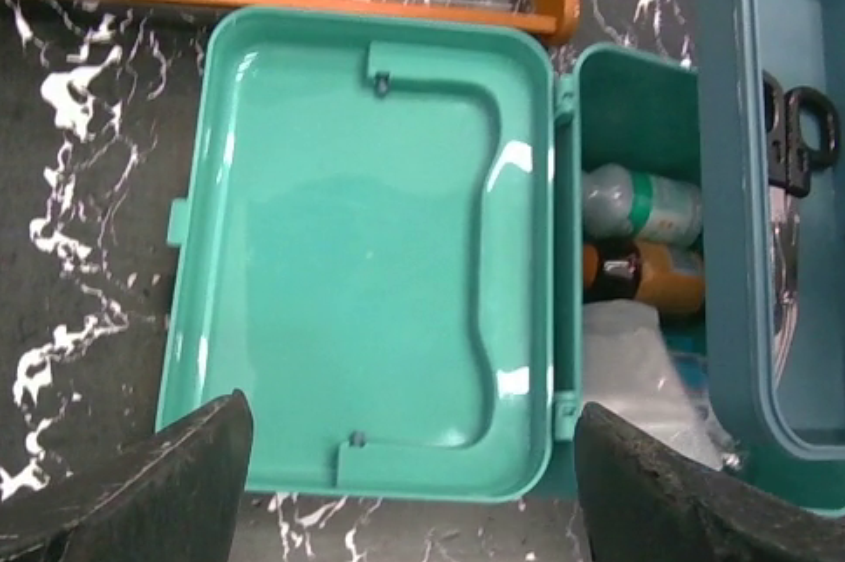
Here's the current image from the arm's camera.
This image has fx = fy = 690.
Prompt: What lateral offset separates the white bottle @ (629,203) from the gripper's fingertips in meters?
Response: 0.126 to the right

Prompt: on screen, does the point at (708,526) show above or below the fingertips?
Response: below

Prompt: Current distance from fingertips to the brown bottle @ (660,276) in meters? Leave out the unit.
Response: 0.295

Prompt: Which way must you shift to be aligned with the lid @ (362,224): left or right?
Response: left

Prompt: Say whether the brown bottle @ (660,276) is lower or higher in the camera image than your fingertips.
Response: higher

